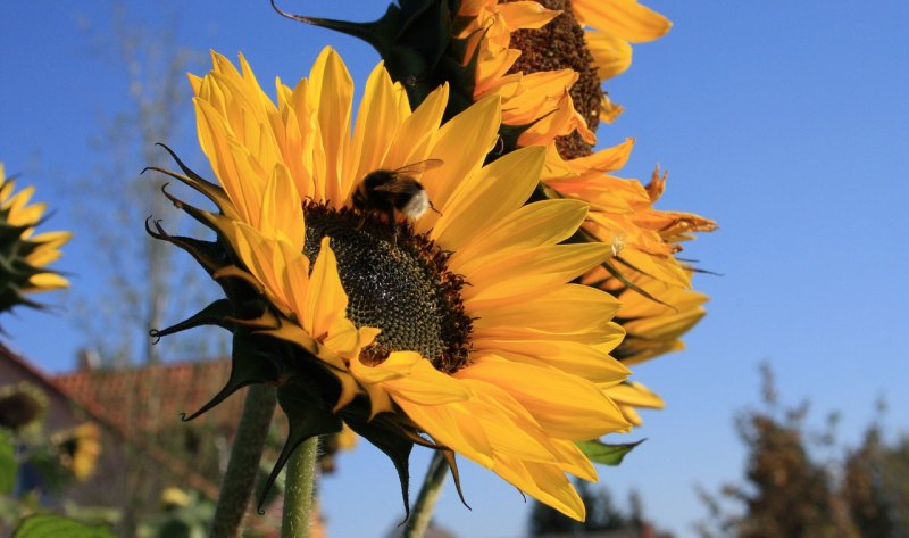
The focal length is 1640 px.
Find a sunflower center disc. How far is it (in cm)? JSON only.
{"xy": [394, 284], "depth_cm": 40.8}
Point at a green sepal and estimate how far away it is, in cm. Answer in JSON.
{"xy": [299, 424], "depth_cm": 33.2}
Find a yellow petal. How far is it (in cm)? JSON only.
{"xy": [553, 397], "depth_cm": 35.7}
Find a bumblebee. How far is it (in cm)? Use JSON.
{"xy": [395, 192], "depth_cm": 38.5}
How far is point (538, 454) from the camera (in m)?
0.343
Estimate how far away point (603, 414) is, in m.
0.355
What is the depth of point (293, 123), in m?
0.372
